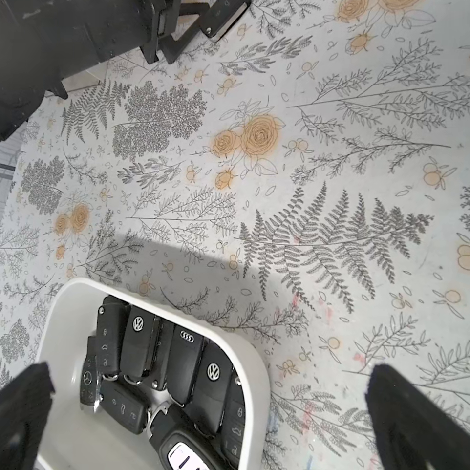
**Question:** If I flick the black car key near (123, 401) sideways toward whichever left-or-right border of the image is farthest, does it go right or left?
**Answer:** Right.

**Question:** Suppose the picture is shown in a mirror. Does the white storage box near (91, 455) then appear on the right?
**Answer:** Yes.

